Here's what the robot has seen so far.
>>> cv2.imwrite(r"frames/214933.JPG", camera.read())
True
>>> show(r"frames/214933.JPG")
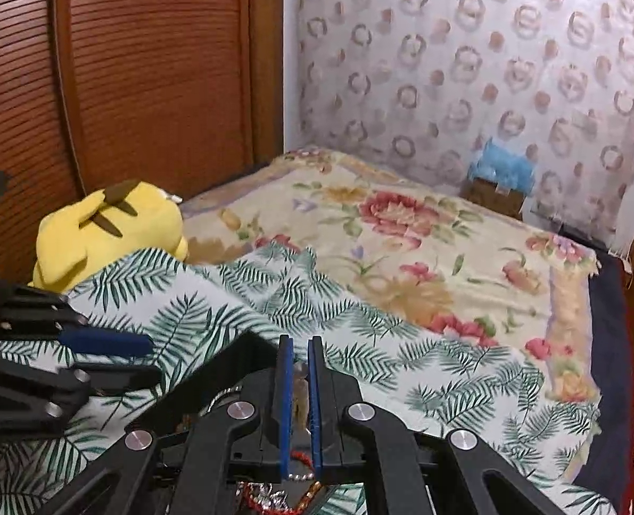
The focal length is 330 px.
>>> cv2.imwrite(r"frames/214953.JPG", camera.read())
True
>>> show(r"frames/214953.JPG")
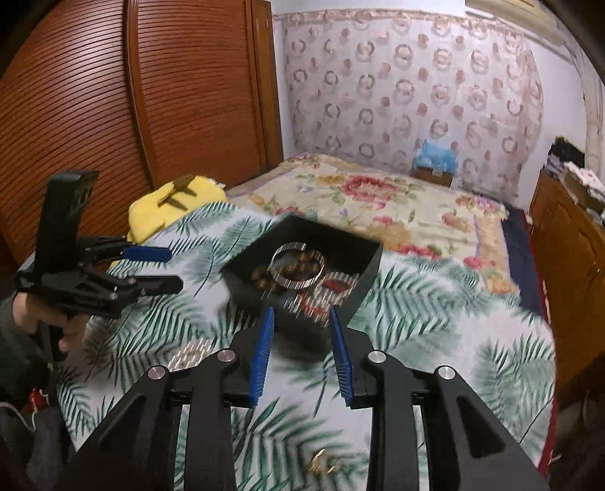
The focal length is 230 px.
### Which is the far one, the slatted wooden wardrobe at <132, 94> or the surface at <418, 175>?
surface at <418, 175>

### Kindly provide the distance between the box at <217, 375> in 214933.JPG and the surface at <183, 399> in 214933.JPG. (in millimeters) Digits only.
34

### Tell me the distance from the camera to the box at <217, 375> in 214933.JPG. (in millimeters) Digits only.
235

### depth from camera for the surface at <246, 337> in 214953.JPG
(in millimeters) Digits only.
93

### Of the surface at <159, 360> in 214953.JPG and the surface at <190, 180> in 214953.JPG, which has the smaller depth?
surface at <159, 360> in 214953.JPG

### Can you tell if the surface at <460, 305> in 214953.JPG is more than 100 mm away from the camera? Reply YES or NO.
YES.

